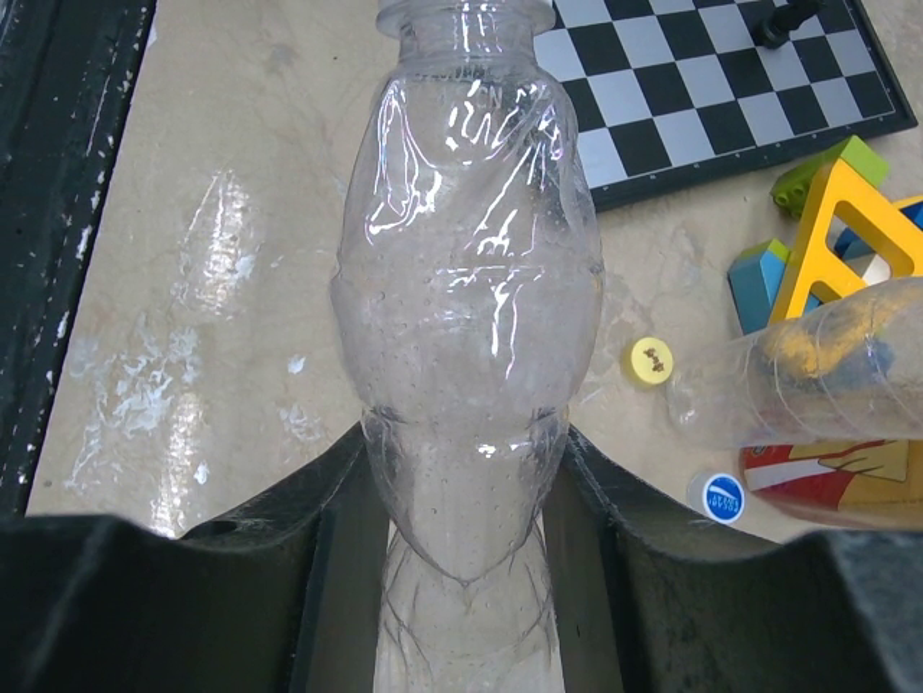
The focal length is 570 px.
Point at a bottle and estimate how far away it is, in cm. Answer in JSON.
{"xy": [466, 289], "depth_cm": 8.6}
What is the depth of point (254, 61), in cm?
32.5
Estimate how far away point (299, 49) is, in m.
0.333
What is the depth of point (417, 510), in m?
0.092
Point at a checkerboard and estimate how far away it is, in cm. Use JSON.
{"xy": [681, 101], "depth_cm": 37.2}
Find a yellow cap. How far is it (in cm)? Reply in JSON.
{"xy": [645, 361], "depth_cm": 34.0}
